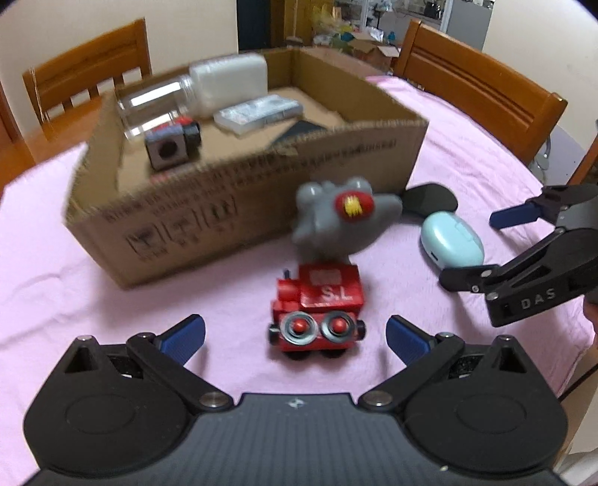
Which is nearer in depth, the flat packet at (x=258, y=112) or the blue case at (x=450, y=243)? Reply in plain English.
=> Of the flat packet at (x=258, y=112) and the blue case at (x=450, y=243), nearest the camera position is the blue case.
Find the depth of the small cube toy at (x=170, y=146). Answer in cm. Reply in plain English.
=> The small cube toy at (x=170, y=146) has a depth from the camera of 20.5 centimetres.
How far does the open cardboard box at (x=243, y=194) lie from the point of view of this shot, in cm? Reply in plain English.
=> The open cardboard box at (x=243, y=194) lies at roughly 15.7 centimetres from the camera.
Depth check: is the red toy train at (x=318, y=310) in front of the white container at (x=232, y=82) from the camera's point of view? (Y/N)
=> Y
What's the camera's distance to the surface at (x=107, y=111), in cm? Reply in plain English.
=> The surface at (x=107, y=111) lies at roughly 21.2 centimetres from the camera.
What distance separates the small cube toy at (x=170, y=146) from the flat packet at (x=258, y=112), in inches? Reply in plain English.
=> The straight-line distance between the small cube toy at (x=170, y=146) and the flat packet at (x=258, y=112) is 4.1 inches.
